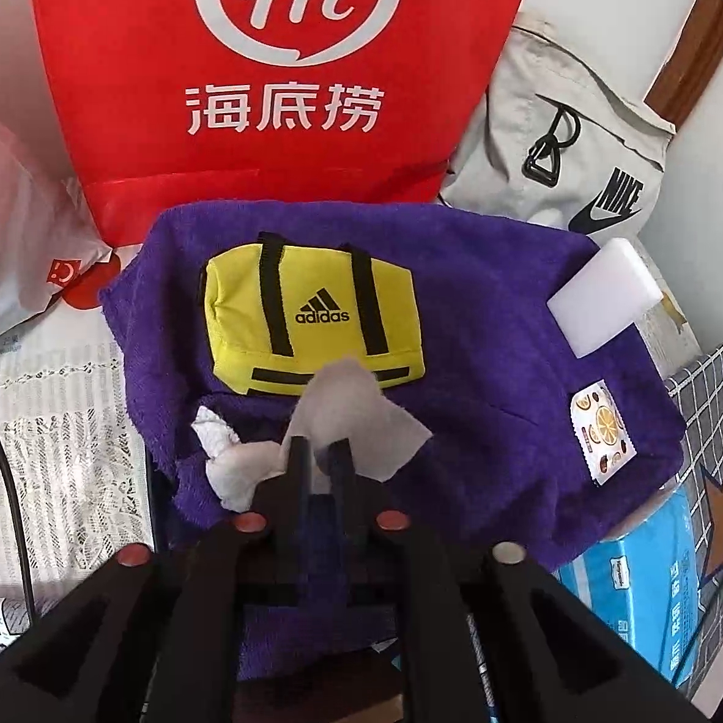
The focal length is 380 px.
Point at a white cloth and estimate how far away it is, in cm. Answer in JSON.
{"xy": [341, 404], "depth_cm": 12.4}
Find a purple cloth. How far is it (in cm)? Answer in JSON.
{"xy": [501, 470], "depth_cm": 17.4}
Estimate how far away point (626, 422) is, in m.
0.210
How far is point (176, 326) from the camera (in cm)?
16.0
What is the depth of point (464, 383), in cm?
19.7
